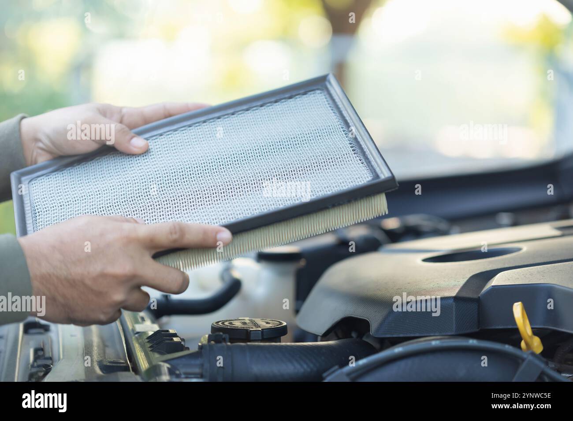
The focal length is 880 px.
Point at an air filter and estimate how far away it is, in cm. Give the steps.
Pixel: (226, 172)
Opposite edges: (14, 198), (381, 158)
Size in pixels = √((381 - 14)² + (198 - 158)²) = 369 px
Physical size ≈ 28.4 cm
Distance from the camera = focal length × physical size / size in pixels = 880 × 28.4 / 369 = 67.7 cm
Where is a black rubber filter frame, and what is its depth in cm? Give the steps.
Pixel: (219, 111)
Opposite edges: (13, 180), (371, 142)
Size in pixels = √((371 - 13)² + (180 - 142)²) = 360 px
Physical size ≈ 28.9 cm
Distance from the camera = focal length × physical size / size in pixels = 880 × 28.9 / 360 = 70.6 cm
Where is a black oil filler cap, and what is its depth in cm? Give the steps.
Pixel: (251, 329)
Opposite edges: (211, 327), (287, 330)
Size in pixels = √((287 - 211)² + (330 - 327)²) = 76 px
Physical size ≈ 5.7 cm
Distance from the camera = focal length × physical size / size in pixels = 880 × 5.7 / 76 = 66.0 cm
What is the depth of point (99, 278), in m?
0.61
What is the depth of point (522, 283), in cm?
61.9
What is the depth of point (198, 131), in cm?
71.4
